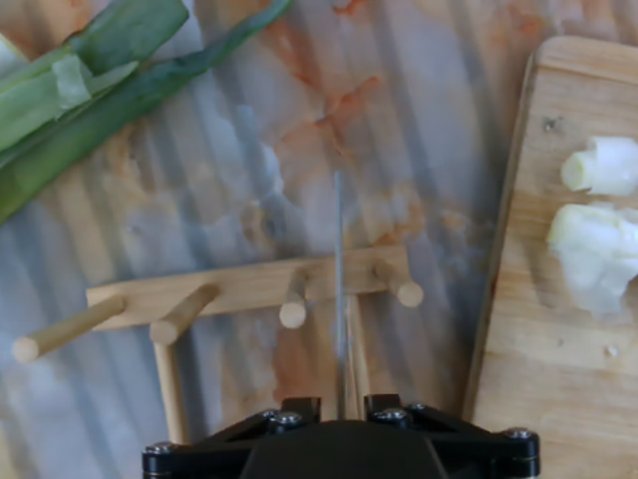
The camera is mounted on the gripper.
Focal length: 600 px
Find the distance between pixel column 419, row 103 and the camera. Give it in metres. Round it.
0.30

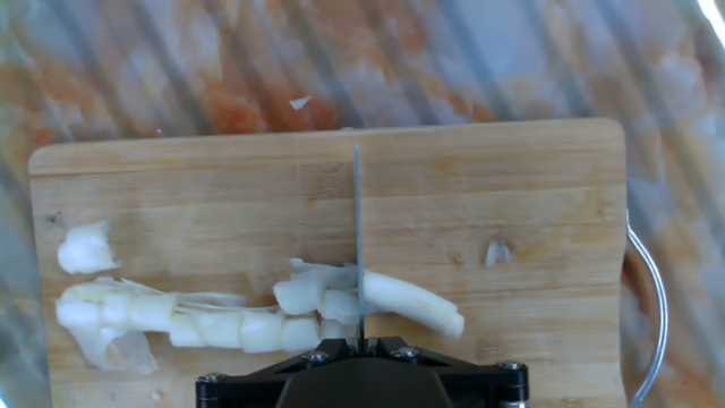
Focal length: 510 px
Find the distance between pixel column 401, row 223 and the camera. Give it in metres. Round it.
0.30

